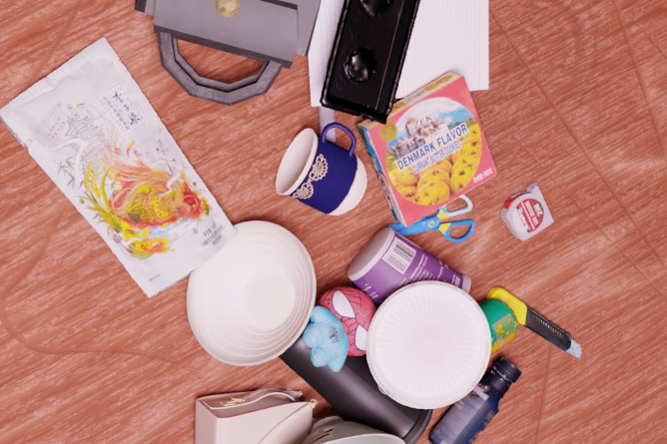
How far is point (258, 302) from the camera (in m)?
1.09
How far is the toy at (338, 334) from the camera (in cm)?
111.4
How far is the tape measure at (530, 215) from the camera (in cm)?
124.6
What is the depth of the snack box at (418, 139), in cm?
115.6
